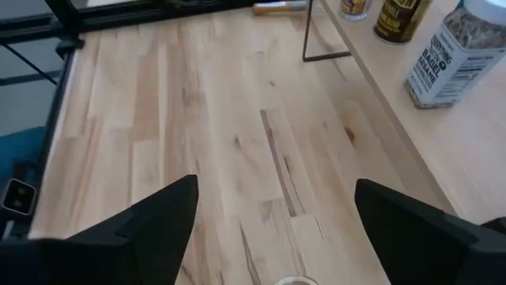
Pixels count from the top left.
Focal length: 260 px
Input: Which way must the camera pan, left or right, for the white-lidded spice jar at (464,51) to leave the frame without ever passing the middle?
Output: left
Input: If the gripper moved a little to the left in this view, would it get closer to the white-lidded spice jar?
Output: no
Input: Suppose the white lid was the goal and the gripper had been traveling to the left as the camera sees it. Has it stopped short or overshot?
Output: overshot
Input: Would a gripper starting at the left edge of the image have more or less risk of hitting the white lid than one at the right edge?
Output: less
